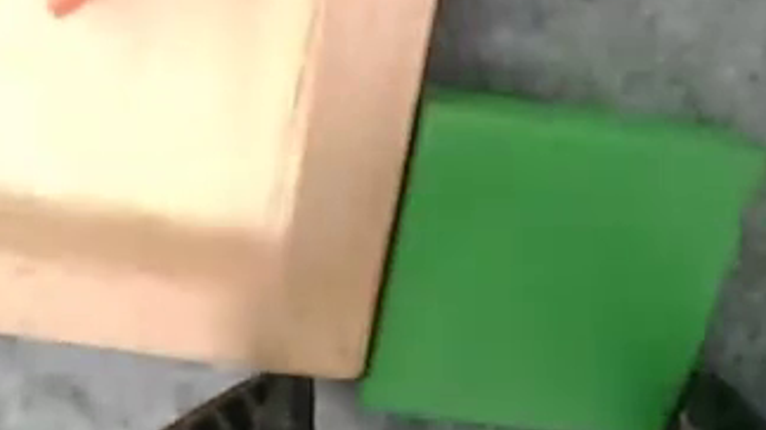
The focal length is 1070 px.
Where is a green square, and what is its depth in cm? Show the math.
Location: (566, 237)
Edges: (395, 243), (714, 296)
Apparent span = √((714 - 395)² + (296 - 243)²) = 323 px
Real span ≈ 3.6 cm
Distance = focal length × real span / apparent span = 1070 × 3.6 / 323 = 11.9 cm
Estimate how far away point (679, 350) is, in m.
0.121
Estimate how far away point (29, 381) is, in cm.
13.1
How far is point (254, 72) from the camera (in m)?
0.115
